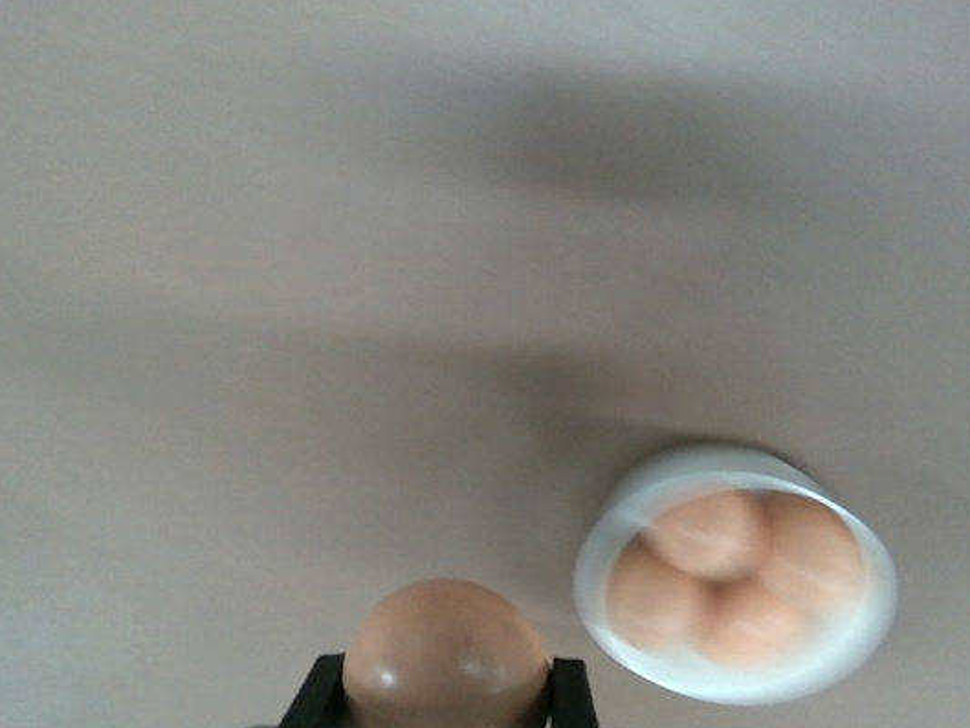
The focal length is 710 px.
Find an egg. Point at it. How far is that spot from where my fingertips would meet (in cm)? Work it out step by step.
Where the fingertips would meet: at (454, 697), depth ~ 16.4 cm
Egg: at (446, 666), depth ~ 13.1 cm
Ahead = object depth - fingertip depth = 13.1 - 16.4 = -3.3 cm
Right of the fingertips ~ 0.1 cm
Down from the fingertips ~ -1.8 cm
Straight-line distance = sqrt(ahead**2 + right**2 + down**2) = sqrt((-3.3)**2 + 0.1**2 + (-1.8)**2) = 3.8 cm
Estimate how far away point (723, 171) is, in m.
0.256
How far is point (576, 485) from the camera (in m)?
0.327
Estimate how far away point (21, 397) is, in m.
0.346
